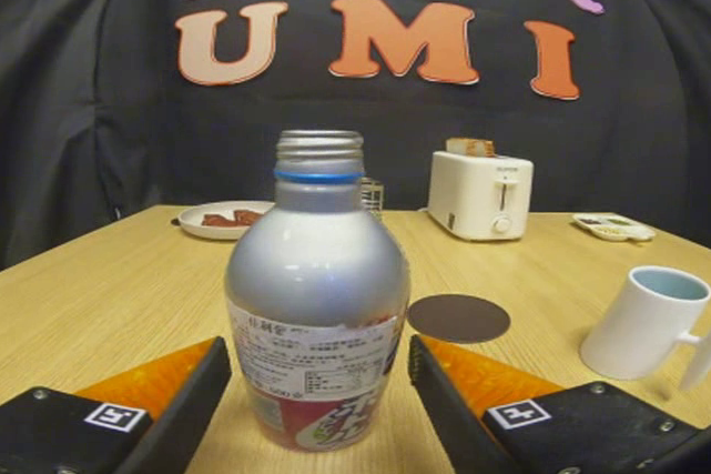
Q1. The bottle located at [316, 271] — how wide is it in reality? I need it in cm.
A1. 6.8cm

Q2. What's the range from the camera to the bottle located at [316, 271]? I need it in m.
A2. 0.117m

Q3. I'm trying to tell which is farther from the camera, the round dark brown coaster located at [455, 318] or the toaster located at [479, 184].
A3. the toaster

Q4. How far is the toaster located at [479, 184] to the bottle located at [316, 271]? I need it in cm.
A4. 46.2cm

